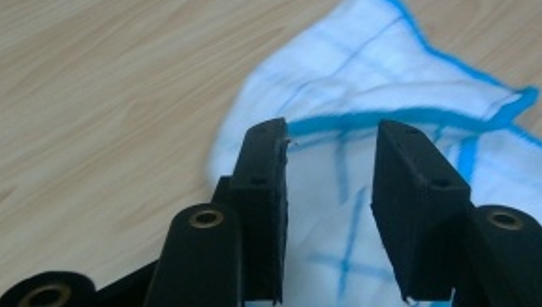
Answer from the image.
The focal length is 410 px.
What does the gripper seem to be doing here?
Probably handling or folding a cloth.
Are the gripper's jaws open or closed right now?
They are open.
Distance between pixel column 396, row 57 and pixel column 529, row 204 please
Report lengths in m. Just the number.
0.103
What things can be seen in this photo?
A white cloth with blue lines and a blue edge, a light wood-look surface, and the black jaws of a gripper.
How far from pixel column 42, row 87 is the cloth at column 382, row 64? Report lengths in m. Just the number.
0.202
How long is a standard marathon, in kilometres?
About 42.2 kilometres.
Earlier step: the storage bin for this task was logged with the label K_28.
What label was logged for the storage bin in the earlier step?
K_28
